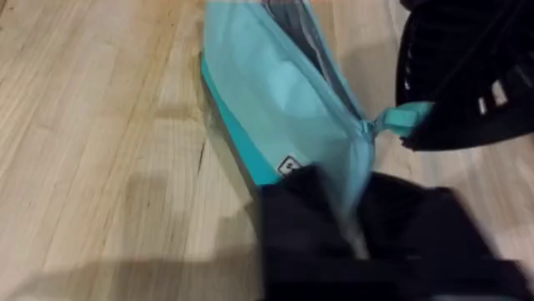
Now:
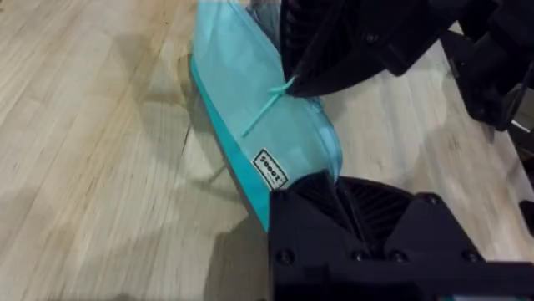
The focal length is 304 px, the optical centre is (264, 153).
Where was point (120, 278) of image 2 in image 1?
out of view
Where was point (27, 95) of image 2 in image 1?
[35, 124]
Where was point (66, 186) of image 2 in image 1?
[83, 220]
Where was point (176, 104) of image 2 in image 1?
[189, 118]
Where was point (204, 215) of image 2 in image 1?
[225, 241]
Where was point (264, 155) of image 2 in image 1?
moved
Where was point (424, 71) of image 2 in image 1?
hidden
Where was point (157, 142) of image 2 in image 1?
[171, 164]
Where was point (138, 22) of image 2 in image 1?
[143, 28]
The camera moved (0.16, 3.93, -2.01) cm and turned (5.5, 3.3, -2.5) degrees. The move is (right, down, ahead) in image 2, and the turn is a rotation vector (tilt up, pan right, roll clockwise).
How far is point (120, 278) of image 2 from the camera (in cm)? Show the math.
Match in image 1: out of view, so can't triangulate
Depth: about 21.2 cm
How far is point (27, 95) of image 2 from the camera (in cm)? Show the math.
Match in image 1: (35, 124)
Lens distortion: small
With the camera's turn undone = (35, 124) rotated by (-5.5, -3.3, 2.5) degrees = (9, 142)
Disparity in y = 142 - 95 = 47 px
Pixels from centre = 142 - 153 = -11 px
Depth = (focal length * move down - pixels from centre * move ahead) / disparity = (304 * 3.93 - (-11) * (-2.01)) / 47 = (1194.72 - 22.11) / 47 = 1172.61 / 47 = 24.9 cm
